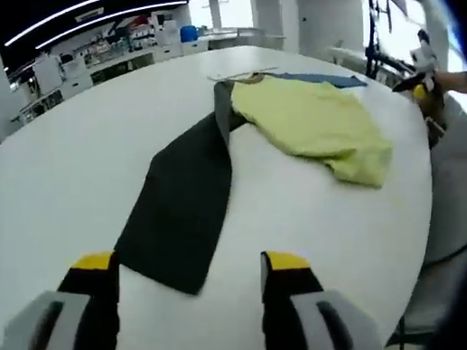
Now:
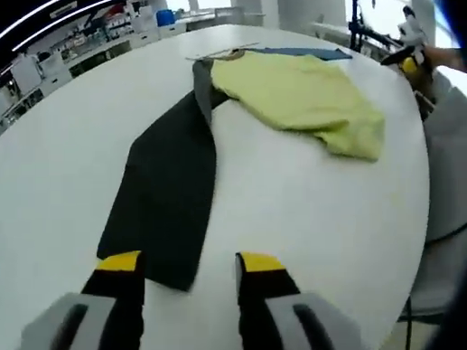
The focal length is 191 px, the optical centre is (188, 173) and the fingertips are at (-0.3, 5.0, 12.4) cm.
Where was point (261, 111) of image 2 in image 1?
[274, 135]
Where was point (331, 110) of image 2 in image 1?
[343, 137]
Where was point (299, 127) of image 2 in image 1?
[310, 153]
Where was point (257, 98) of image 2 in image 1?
[274, 122]
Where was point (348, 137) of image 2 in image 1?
[355, 164]
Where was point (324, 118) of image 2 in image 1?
[335, 145]
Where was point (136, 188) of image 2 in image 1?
[155, 198]
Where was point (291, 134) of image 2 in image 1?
[301, 160]
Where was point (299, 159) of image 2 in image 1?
[308, 184]
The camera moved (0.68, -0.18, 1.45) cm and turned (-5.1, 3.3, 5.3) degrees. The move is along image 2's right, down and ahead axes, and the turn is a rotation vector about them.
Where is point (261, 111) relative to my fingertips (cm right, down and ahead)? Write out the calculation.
Match in image 1: (274, 135)
Lens distortion: small
Without the rotation = (274, 135) rotated by (5.1, -3.3, -5.3) degrees = (258, 111)
Shift in x = 258 - 261 = -3 px, too small to triangulate
Depth by eye ≈ 22.4 cm
Right of the camera ≈ 9.4 cm
Down from the camera ≈ -7.9 cm
From the fingertips = (right, down, depth) - fingertips = (9.4, -7.9, 22.4) - (-0.3, 5.0, 12.4) = (9.7, -12.9, 10.0) cm
Between the fingers? no
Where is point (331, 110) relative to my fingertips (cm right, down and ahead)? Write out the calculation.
Match in image 1: (343, 137)
Lens distortion: too large to triangulate
Depth by eye ≈ 20.3 cm
Right of the camera ≈ 20.3 cm
Down from the camera ≈ -8.8 cm
From the fingertips = (right, down, depth) - fingertips = (20.3, -8.8, 20.3) - (-0.3, 5.0, 12.4) = (20.6, -13.8, 7.9) cm
Between the fingers? no
